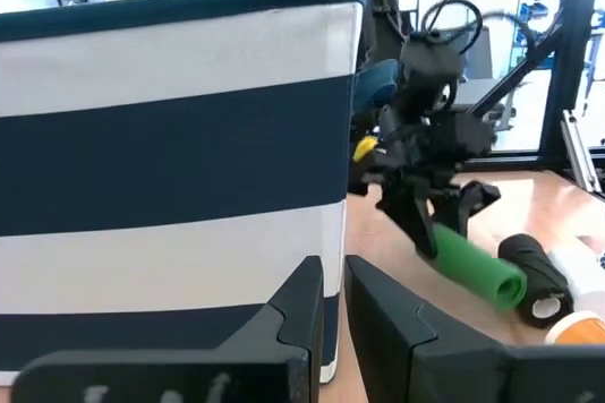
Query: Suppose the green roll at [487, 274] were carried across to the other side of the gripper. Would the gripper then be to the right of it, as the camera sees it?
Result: Yes.
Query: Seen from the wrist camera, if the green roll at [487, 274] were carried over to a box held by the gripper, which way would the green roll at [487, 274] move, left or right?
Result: Left.
